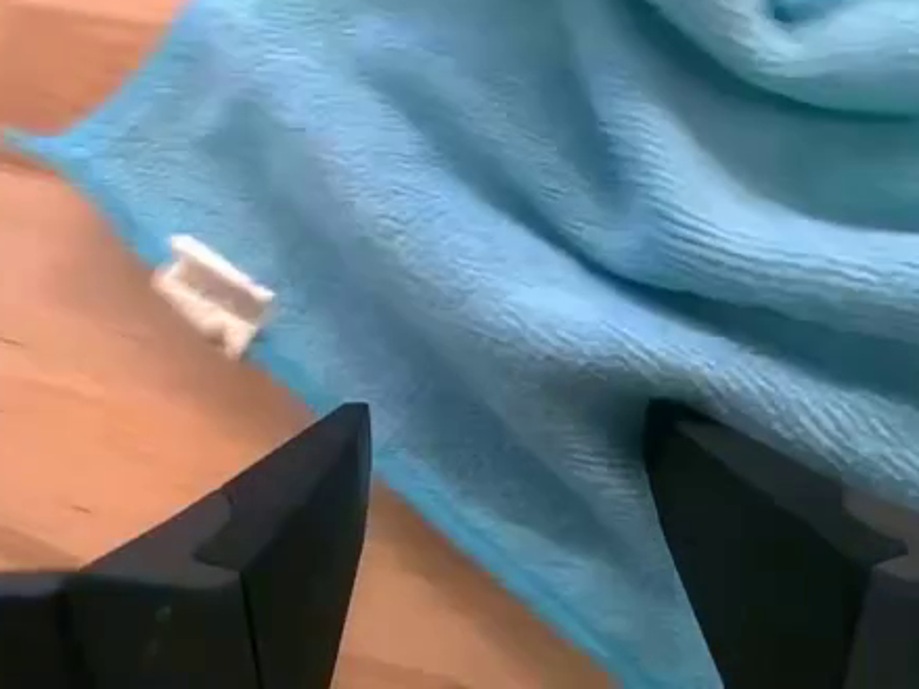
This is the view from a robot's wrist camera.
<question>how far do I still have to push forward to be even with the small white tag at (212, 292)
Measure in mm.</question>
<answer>About 27 millimetres, forward only.</answer>
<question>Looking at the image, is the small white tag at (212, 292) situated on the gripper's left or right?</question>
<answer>The small white tag at (212, 292)? left.</answer>
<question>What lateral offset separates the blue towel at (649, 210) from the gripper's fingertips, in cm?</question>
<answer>Roughly 1.9 centimetres right.</answer>
